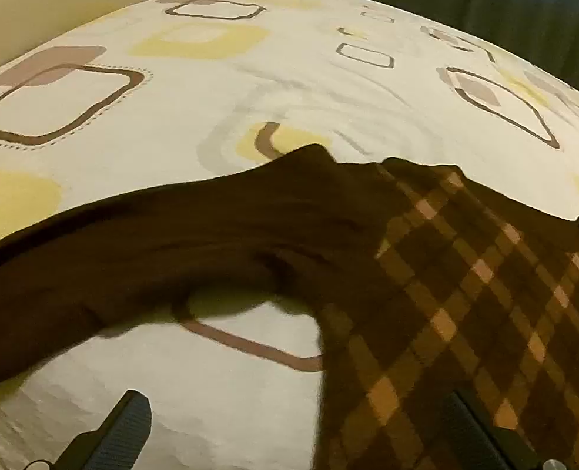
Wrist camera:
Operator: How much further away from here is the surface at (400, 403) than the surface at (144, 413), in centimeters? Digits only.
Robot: 7.6
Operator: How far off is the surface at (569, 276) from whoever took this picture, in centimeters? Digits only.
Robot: 27.0
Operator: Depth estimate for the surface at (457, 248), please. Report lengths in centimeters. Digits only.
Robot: 26.5
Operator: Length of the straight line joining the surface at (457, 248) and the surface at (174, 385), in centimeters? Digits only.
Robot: 22.8
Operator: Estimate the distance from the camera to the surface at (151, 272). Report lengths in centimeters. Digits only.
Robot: 19.6
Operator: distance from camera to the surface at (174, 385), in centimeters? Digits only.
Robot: 17.3
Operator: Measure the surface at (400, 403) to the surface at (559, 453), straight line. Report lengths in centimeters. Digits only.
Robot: 12.7
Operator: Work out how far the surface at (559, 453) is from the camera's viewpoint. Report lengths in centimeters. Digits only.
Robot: 14.9
